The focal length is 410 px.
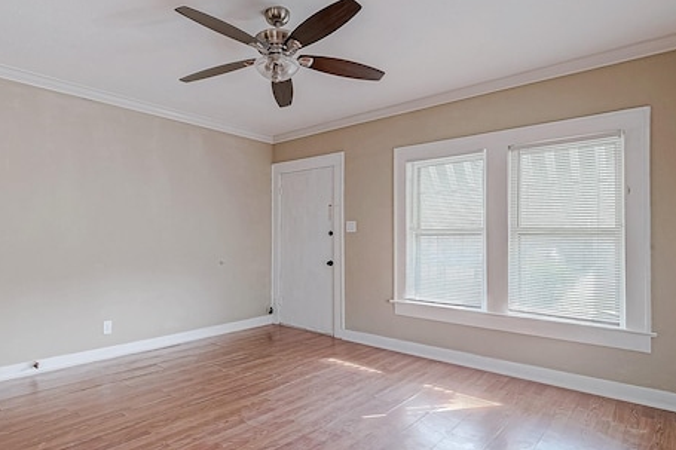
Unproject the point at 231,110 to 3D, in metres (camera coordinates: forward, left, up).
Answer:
(4.43, 1.21, 1.27)

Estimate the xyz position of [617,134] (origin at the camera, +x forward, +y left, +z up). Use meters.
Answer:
(3.33, -2.08, 0.68)

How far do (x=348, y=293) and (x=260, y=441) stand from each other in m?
2.56

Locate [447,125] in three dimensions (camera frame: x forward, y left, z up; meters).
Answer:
(4.15, -1.05, 0.98)

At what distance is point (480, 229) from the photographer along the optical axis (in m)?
3.97

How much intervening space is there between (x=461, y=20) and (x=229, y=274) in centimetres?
369

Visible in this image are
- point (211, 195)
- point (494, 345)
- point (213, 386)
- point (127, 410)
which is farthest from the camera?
point (211, 195)

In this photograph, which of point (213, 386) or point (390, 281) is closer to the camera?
point (213, 386)

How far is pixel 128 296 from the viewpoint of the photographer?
3981 millimetres

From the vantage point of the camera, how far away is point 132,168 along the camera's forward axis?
13.3ft

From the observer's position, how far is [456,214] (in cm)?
413

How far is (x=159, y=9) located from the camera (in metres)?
2.41

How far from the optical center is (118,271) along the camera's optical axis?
390 centimetres

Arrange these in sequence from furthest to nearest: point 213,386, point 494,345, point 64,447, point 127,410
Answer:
point 494,345 → point 213,386 → point 127,410 → point 64,447

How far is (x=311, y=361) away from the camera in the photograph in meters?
3.95

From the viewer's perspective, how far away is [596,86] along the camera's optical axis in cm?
343

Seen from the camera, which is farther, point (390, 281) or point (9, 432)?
point (390, 281)

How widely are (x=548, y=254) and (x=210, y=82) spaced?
329cm

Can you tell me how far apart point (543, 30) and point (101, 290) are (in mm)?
4270

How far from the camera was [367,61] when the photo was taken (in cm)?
328

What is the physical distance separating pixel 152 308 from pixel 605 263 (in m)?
4.16

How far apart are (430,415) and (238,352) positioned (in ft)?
6.89

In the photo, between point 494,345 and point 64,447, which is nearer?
point 64,447
